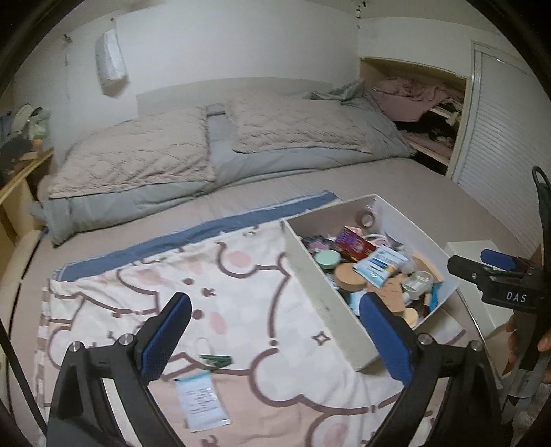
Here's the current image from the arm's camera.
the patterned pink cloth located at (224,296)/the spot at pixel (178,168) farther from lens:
The spot at pixel (178,168)
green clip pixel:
(215,361)
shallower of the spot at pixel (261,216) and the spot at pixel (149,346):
The spot at pixel (149,346)
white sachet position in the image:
(201,404)
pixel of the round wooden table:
Can't see any round wooden table
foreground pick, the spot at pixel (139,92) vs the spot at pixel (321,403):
The spot at pixel (321,403)
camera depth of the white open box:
34 cm
